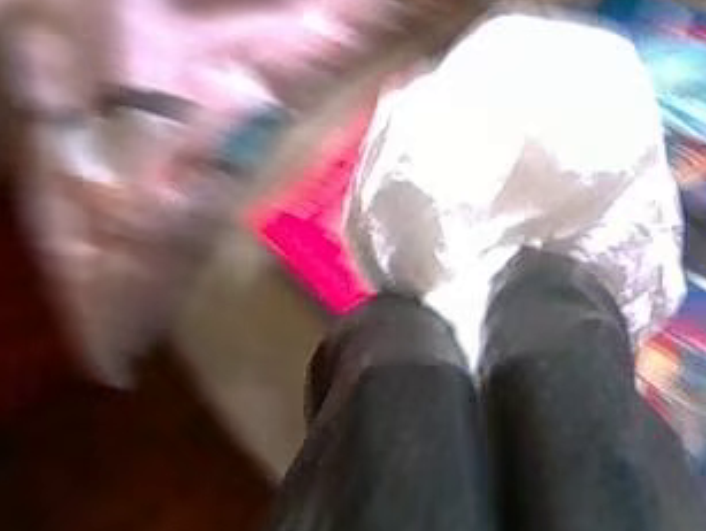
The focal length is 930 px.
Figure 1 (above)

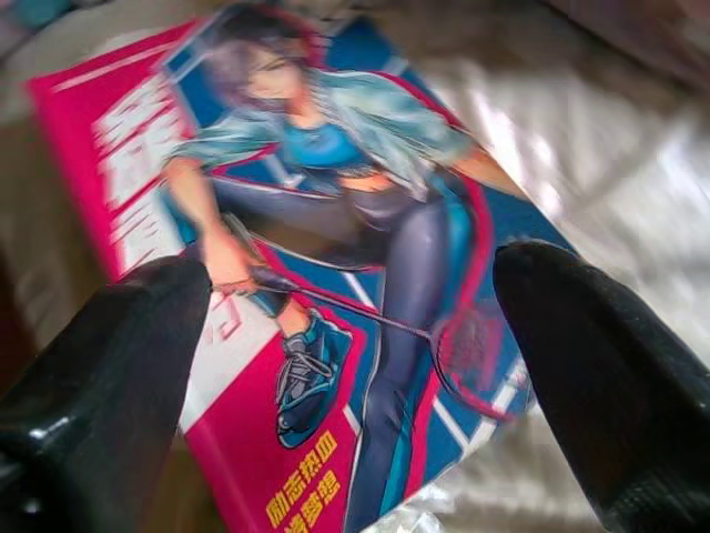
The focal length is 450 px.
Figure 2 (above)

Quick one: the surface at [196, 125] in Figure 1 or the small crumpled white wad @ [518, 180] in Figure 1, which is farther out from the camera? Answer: the surface at [196, 125] in Figure 1
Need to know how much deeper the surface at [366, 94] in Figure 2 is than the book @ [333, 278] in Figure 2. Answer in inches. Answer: approx. 1.0 inches
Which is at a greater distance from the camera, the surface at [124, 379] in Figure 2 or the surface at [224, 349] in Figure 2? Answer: the surface at [224, 349] in Figure 2
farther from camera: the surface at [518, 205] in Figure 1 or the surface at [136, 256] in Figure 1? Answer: the surface at [136, 256] in Figure 1
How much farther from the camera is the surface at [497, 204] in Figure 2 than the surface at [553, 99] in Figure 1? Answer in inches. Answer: 2.0 inches
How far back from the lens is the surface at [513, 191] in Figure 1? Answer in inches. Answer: approx. 3.7 inches
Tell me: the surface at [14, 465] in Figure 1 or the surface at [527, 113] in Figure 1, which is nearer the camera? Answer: the surface at [527, 113] in Figure 1
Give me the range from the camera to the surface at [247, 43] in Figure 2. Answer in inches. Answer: approx. 6.8 inches
